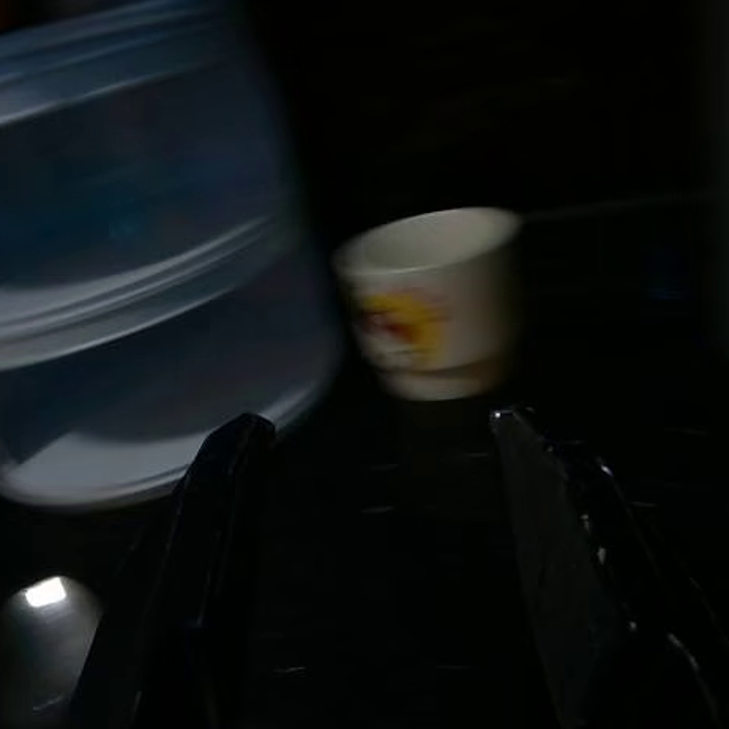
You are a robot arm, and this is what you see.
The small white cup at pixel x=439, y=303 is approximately 9.0 cm in width.
